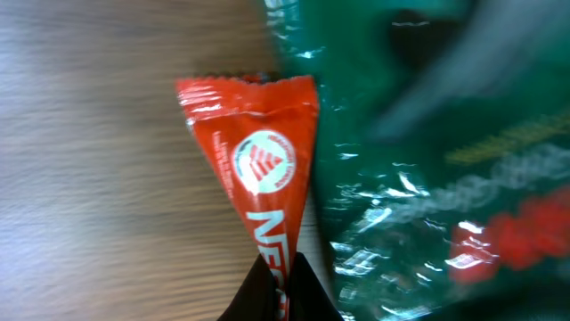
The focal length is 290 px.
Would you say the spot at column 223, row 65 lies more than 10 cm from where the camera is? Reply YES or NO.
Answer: NO.
